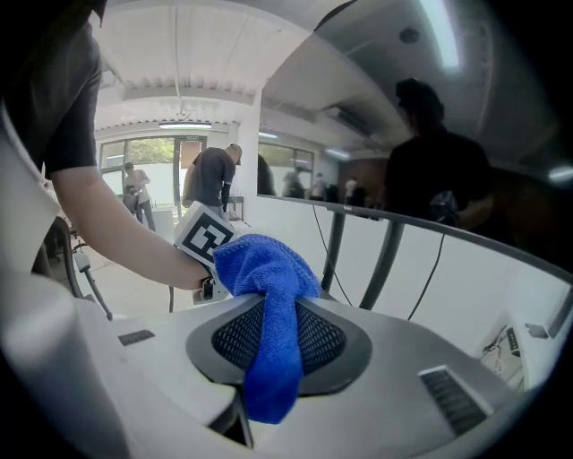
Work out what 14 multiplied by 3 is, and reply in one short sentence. 14 multiplied by 3 is 42.
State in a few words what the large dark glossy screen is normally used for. displaying videos or images
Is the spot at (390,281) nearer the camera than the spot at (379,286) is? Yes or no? no
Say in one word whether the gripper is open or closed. Closed
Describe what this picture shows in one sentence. A wide-angle view of a bright room shows a blue cloth at the gripper, a person's arm beside a black-and-white marker, a large dark screen with a reflection in it, and other people in the background.
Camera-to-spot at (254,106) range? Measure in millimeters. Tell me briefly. 1982 mm, roughly.
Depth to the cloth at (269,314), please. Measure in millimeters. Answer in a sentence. That's 92 mm.
